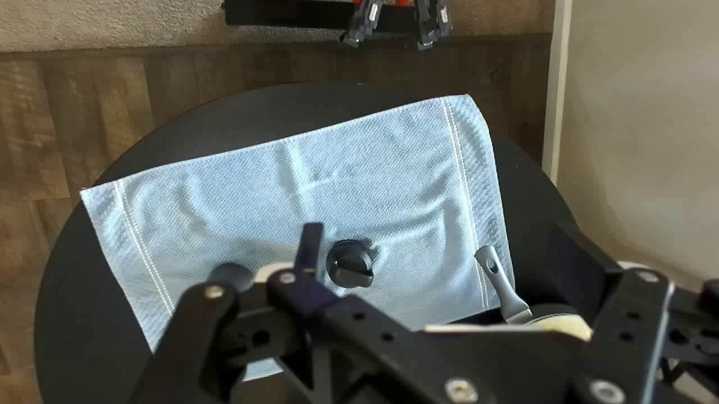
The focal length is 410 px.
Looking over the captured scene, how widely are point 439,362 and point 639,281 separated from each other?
75mm

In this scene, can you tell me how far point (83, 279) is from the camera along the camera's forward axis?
68.5cm

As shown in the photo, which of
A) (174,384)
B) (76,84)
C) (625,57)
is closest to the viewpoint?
(174,384)

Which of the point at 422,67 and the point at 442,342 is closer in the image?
the point at 442,342

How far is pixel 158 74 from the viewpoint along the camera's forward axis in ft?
4.347

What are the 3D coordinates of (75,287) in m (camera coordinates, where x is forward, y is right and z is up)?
(0.687, -0.477, -0.140)

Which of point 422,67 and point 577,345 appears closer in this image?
point 577,345

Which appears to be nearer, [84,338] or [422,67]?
[84,338]

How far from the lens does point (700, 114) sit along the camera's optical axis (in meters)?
1.014

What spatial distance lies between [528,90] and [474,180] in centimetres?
98.4

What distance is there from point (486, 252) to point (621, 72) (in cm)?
93.7

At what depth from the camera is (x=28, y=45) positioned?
1.261m

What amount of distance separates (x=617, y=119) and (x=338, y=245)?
1.053 meters

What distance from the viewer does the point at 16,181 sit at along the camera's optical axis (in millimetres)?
1355

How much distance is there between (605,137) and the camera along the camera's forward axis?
1320mm

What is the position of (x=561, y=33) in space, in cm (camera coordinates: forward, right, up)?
(144.5, 69.8, 59.5)

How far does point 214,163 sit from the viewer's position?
0.660 metres

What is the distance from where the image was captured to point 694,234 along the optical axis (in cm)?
107.3

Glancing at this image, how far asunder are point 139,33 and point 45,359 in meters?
1.005

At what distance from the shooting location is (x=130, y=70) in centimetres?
131.1

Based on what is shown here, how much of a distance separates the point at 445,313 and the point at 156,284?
1.683ft

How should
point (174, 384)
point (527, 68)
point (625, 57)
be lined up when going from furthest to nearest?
point (527, 68), point (625, 57), point (174, 384)

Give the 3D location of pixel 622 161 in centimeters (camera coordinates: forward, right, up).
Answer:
(126.8, 80.1, 12.7)
